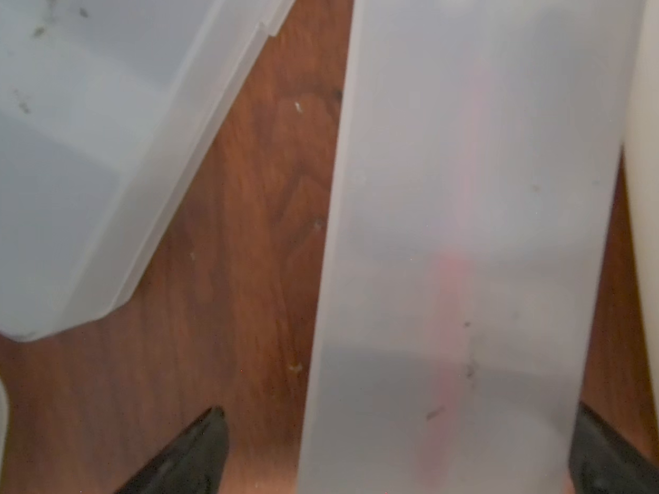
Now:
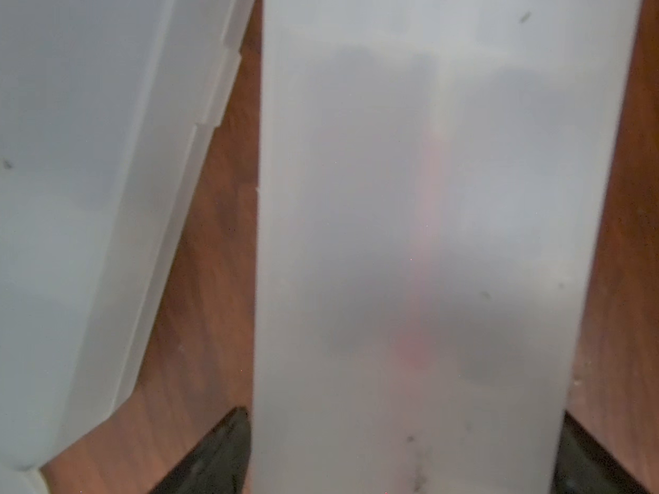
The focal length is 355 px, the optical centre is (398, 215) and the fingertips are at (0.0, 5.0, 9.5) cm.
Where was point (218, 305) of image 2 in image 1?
[240, 214]
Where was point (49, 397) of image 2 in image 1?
[63, 263]
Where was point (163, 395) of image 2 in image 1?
[164, 305]
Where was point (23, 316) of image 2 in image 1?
[55, 174]
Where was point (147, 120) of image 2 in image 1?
[220, 5]
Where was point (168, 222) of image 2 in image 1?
[211, 117]
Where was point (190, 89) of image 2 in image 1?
out of view
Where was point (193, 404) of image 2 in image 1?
[196, 316]
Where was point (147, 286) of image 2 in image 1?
[179, 175]
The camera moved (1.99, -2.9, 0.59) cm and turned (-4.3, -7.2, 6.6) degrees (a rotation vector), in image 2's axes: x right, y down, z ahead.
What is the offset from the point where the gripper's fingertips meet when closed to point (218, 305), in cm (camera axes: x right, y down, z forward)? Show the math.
Same point in image 1: (240, 214)
Lens distortion: small
Without the rotation = (240, 214) rotated by (4.3, 7.2, -6.6) degrees = (290, 203)
Parallax in y = 203 - 305 = -102 px
Pixels from centre = 203 - 215 = -12 px
Depth = (focal length * move down - pixels from centre * move ahead) / parallax = (355 * (-2.9) - (-12) * 0.59) / (-102) = (-1029.5 - (-7.08)) / (-102) = -1022.42 / (-102) = 10.0 cm
Right of the camera = (x - centre x) * depth / focal length = (218 - 398) * 10.0 / 355 = -5.1 cm
Down from the camera = (y - centre y) * depth / focal length = (305 - 215) * 10.0 / 355 = 2.5 cm
From the fingertips = (right, down, depth) - fingertips = (-5.1, 2.5, 10.0) - (0.0, 5.0, 9.5) = (-5.1, -2.5, 0.5) cm
Between the fingers? no
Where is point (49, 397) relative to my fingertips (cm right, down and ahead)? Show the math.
Same point in image 1: (63, 263)
Lens distortion: small
Without the rotation = (63, 263) rotated by (4.3, 7.2, -6.6) degrees = (147, 264)
Parallax in y = 264 - 397 = -133 px
Pixels from centre = 264 - 215 = 49 px
Depth = (focal length * move down - pixels from centre * move ahead) / parallax = (355 * (-2.9) - 49 * 0.59) / (-133) = (-1029.5 - 28.91) / (-133) = -1058.41 / (-133) = 8.0 cm
Right of the camera ≈ -7.9 cm
Down from the camera ≈ 3.8 cm
From the fingertips = (right, down, depth) - fingertips = (-7.9, 3.8, 8.0) - (0.0, 5.0, 9.5) = (-7.9, -1.2, -1.5) cm
Between the fingers? no
